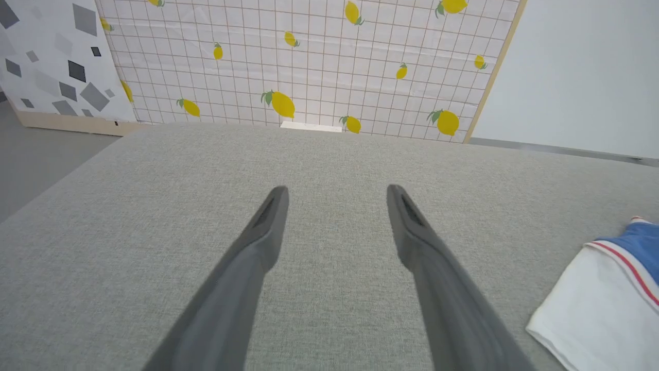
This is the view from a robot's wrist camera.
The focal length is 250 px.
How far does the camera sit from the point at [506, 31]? 71.2 centimeters
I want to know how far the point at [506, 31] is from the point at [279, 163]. 81.9 centimeters
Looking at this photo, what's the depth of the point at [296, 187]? 26.3 centimeters
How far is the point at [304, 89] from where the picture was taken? 84.1 centimeters
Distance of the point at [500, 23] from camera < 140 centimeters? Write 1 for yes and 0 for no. 1
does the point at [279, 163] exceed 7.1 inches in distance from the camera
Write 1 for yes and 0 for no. 1
